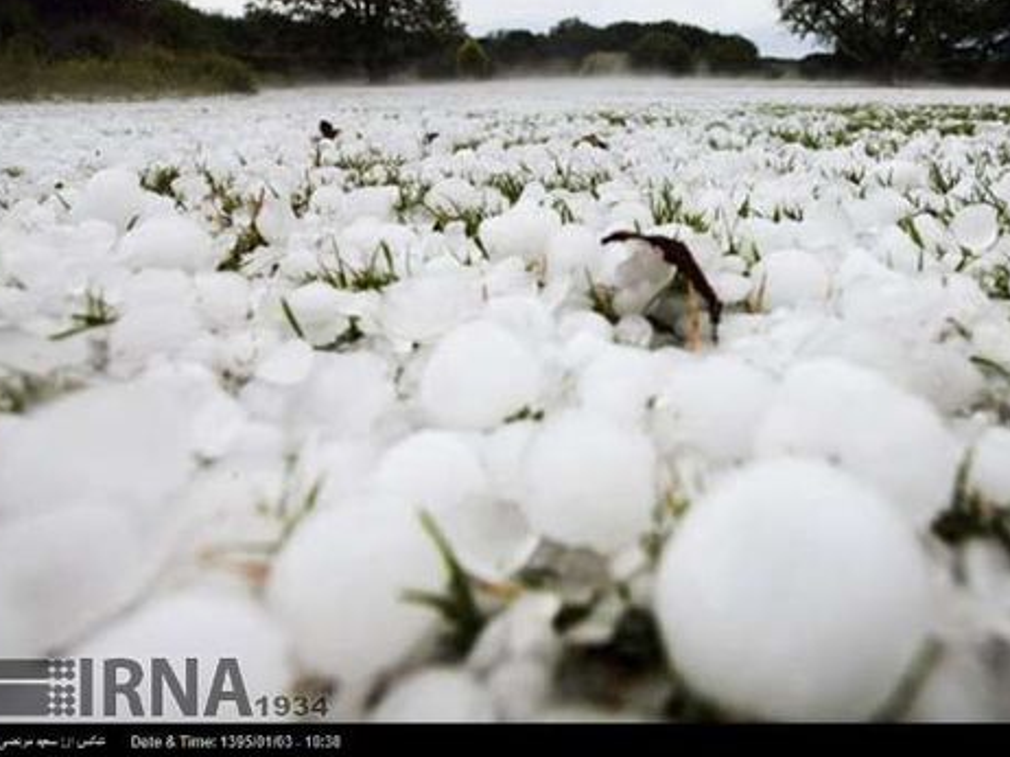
Estimate how far from the lens the brown leaf at column 680, row 265 is. (in centimetres) Roughly is fine.
Answer:
26
